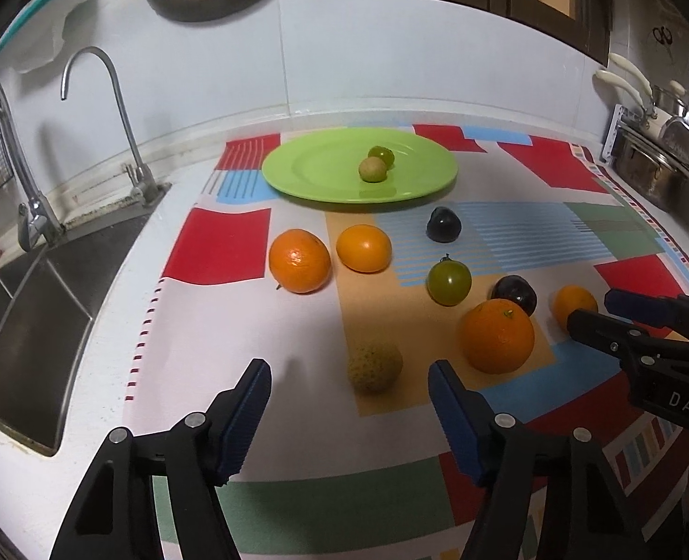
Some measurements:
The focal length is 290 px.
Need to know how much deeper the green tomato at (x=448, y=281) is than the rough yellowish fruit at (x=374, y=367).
approximately 33 mm
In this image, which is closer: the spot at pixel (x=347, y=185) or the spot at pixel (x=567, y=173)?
the spot at pixel (x=347, y=185)
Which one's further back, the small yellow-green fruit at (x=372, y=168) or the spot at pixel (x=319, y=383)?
the small yellow-green fruit at (x=372, y=168)
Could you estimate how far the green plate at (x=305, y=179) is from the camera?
approximately 284 mm
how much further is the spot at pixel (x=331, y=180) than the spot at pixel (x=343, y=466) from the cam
approximately 172 mm
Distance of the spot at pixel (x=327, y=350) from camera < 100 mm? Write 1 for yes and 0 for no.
0
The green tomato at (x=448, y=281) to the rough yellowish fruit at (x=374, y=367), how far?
approximately 69 mm
